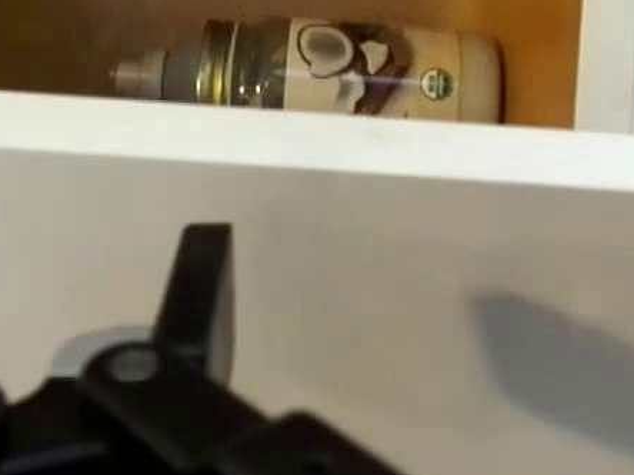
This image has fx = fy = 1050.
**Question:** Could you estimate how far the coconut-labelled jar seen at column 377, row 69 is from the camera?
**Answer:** I'd say 46.1 cm.

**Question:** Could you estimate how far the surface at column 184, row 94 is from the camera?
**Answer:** I'd say 51.8 cm.

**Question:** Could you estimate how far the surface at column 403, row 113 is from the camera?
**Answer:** I'd say 45.8 cm.

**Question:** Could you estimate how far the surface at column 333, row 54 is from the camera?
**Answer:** I'd say 46.4 cm.

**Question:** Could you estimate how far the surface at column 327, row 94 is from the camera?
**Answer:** I'd say 46.0 cm.

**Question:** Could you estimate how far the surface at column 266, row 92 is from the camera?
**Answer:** I'd say 46.6 cm.

